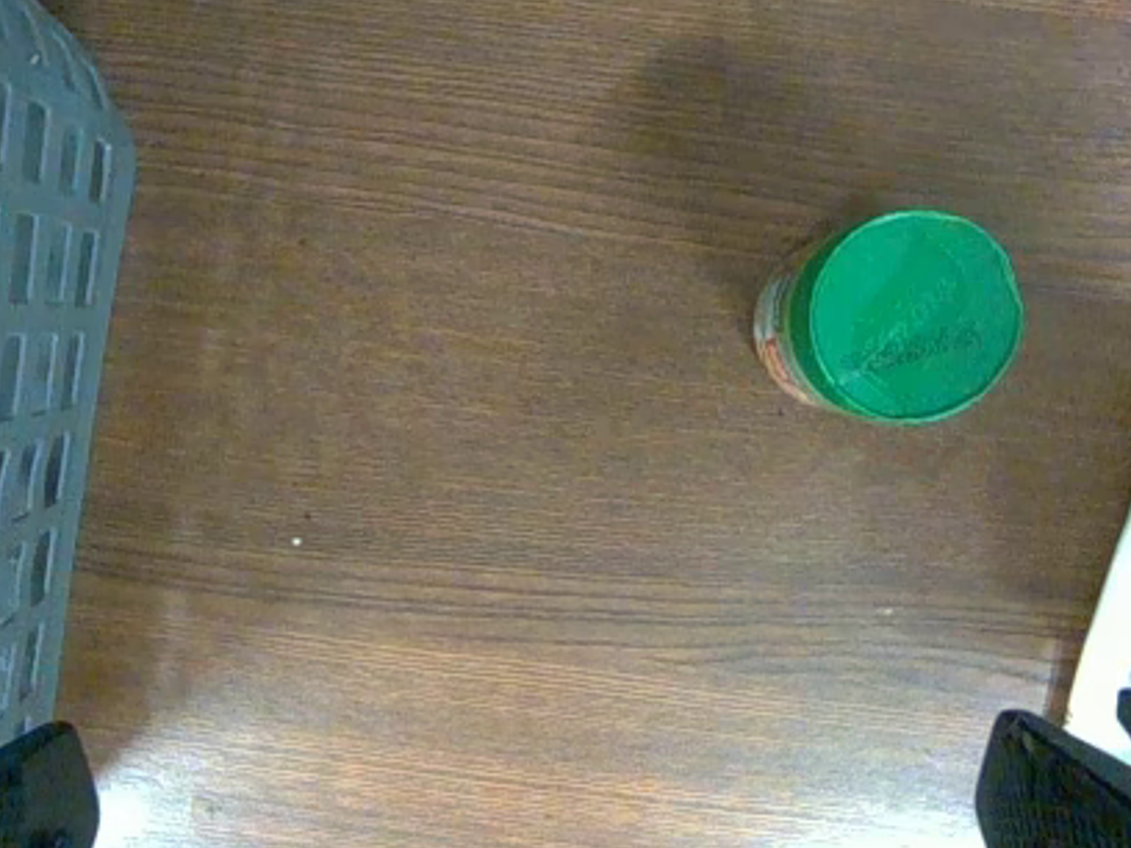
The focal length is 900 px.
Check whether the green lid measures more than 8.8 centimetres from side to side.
Nope
